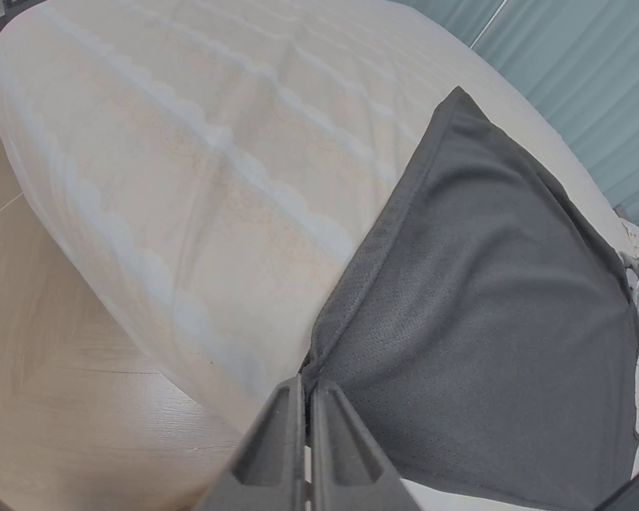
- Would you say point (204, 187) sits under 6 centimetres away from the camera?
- no
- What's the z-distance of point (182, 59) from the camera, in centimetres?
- The distance from the camera to point (182, 59) is 15.3 centimetres.
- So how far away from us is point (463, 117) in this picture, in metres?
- From where the picture was taken, point (463, 117) is about 0.265 metres away.
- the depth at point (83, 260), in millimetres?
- In this image, the depth of point (83, 260) is roughly 130 millimetres.
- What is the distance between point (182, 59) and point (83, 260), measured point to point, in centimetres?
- The straight-line distance between point (182, 59) and point (83, 260) is 16.0 centimetres.
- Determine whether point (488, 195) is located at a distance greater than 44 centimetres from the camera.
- no
